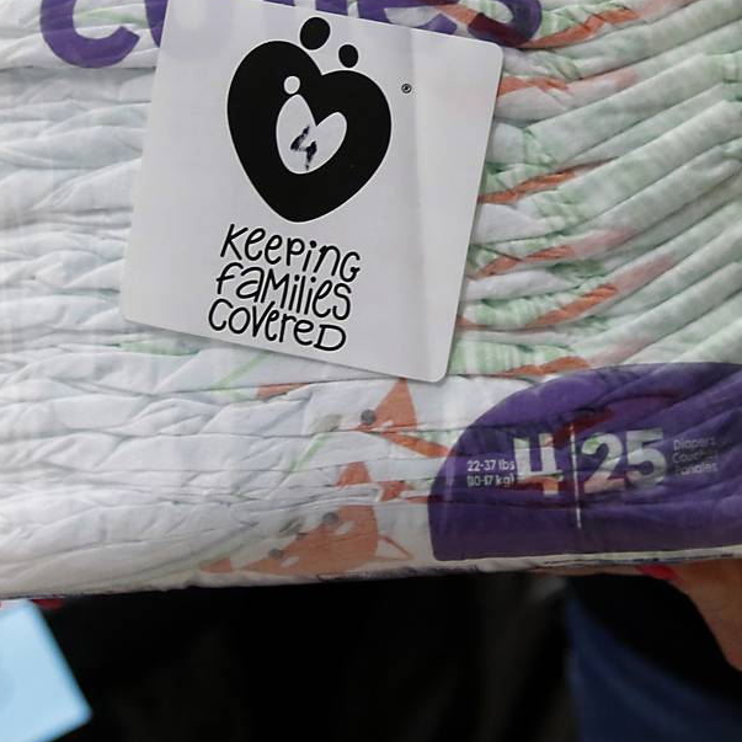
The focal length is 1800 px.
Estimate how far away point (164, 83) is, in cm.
41.3
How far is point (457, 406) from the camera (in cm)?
41.9
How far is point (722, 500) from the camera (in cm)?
42.3
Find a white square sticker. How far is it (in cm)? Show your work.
Pixel: (309, 183)
Edge pixels: (260, 3), (358, 374)
Apparent size = √((358 − 260)² + (374 − 3)²) = 384 px
Real size ≈ 8.8 cm
Depth = focal length × real size ÷ apparent size = 1800 × 8.8 ÷ 384 = 41.3 cm
